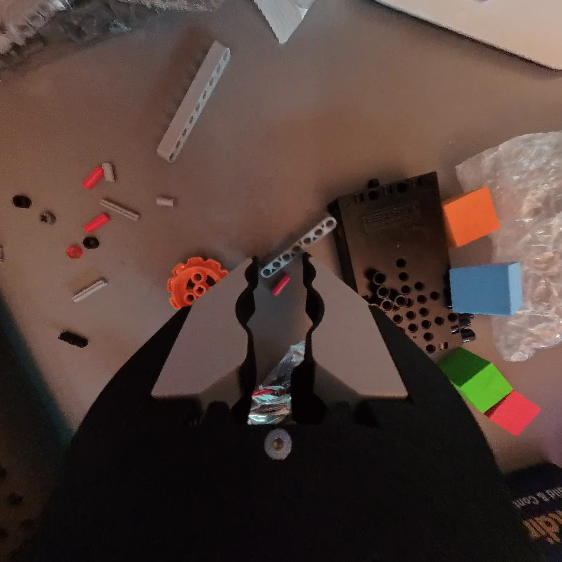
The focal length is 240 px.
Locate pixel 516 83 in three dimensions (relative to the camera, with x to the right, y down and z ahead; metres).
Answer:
(0.145, -0.122, 0.145)

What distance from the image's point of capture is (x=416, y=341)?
0.144 m

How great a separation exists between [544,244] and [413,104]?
108 mm

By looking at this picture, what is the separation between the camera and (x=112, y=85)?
139mm

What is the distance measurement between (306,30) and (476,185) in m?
0.135

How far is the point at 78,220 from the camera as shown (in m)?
0.149

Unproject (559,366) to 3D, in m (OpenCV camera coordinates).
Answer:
(0.206, 0.063, 0.175)

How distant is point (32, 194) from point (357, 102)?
20.9 centimetres

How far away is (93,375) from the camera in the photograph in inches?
6.47

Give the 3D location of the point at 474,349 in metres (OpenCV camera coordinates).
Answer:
(0.140, 0.049, 0.170)

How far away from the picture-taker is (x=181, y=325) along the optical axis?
0.084m

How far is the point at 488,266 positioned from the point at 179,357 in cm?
14.8

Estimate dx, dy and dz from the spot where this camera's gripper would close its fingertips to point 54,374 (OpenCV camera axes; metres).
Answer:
(-0.158, 0.080, 0.011)

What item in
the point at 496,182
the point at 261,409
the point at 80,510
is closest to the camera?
the point at 80,510

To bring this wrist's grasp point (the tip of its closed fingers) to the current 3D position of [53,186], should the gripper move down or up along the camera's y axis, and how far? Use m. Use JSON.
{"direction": "up", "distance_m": 0.043}

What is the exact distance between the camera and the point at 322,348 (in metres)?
0.076

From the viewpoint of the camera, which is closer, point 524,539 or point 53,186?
point 524,539

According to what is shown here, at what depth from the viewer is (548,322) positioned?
128 mm

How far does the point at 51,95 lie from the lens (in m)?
0.139

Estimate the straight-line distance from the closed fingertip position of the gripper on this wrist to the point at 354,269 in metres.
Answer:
0.046

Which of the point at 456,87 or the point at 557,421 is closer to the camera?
the point at 456,87

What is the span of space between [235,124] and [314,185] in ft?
0.199

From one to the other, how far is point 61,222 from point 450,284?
24.2 centimetres

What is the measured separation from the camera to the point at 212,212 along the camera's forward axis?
0.498ft

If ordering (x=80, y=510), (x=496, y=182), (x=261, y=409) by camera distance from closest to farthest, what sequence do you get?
(x=80, y=510) < (x=496, y=182) < (x=261, y=409)

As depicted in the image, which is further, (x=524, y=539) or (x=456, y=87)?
(x=456, y=87)

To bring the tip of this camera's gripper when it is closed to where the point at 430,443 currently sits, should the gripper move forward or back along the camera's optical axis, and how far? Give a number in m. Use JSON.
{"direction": "back", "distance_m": 0.099}
